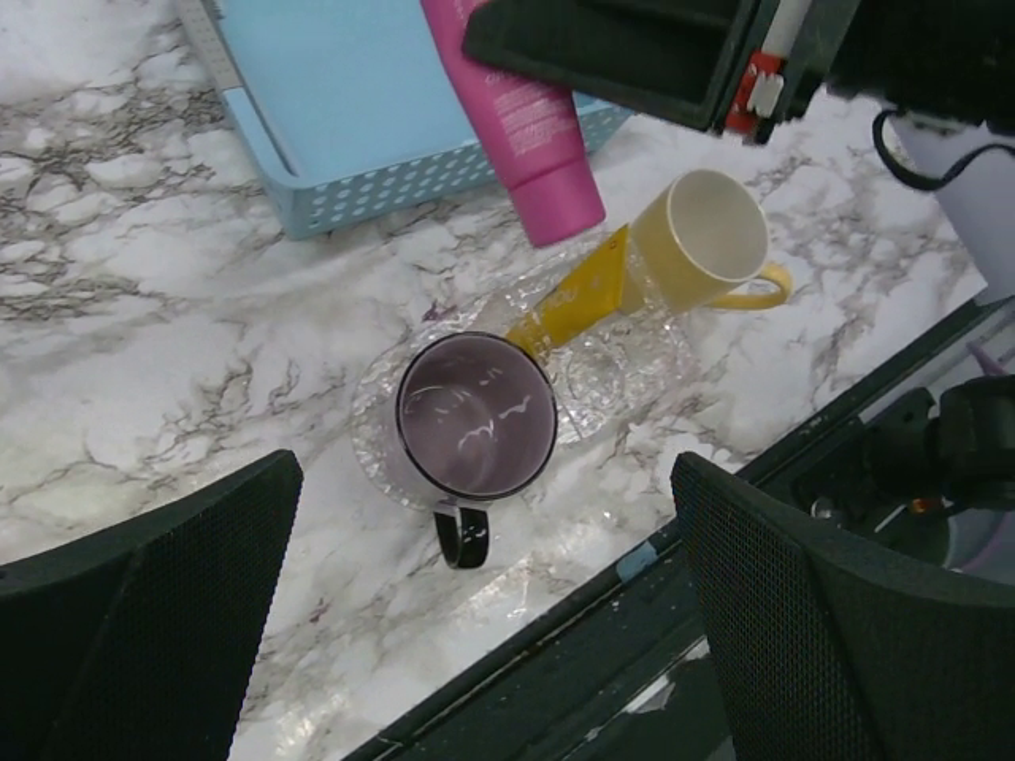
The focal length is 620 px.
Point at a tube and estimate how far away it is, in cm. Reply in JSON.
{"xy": [524, 119], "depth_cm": 19.5}
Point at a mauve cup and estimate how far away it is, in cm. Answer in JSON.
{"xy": [473, 416], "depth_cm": 40.4}
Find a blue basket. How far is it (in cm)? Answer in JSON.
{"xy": [337, 94], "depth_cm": 43.7}
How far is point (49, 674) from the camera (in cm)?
7.1
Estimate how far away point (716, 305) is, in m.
0.465
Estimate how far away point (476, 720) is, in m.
0.372
